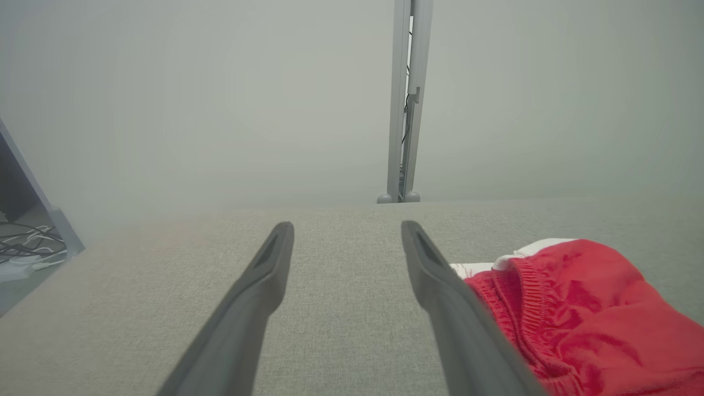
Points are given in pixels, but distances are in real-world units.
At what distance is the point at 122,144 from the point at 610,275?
94.5 cm

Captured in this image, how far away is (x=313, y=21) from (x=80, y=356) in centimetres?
64.8

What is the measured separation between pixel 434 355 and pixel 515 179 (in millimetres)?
680

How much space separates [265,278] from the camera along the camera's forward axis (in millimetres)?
75

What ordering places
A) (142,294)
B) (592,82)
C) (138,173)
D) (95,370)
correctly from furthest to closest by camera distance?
(138,173) > (592,82) > (142,294) > (95,370)

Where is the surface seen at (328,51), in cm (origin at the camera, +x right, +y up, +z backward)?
(-4.8, 35.2, -58.7)

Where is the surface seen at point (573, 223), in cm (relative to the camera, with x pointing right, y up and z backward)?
(30.6, -1.7, -35.8)

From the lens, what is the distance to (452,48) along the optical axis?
0.59 m

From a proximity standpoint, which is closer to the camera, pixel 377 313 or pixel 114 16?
pixel 377 313

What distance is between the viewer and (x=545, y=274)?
0.665 ft

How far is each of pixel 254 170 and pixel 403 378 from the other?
636 millimetres

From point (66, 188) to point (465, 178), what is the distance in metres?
1.11

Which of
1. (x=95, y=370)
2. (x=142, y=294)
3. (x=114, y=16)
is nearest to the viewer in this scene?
(x=95, y=370)

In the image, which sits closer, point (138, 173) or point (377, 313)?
point (377, 313)

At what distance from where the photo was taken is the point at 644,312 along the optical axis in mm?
167

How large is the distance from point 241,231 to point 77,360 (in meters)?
0.21

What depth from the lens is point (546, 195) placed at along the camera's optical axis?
74.7cm

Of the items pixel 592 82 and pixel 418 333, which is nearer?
pixel 418 333

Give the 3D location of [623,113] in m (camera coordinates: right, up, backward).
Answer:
(0.691, 0.247, -0.642)

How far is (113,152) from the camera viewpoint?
68.1cm

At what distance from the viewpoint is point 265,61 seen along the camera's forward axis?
23.36 inches

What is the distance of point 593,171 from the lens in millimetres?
716

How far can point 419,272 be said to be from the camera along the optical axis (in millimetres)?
83
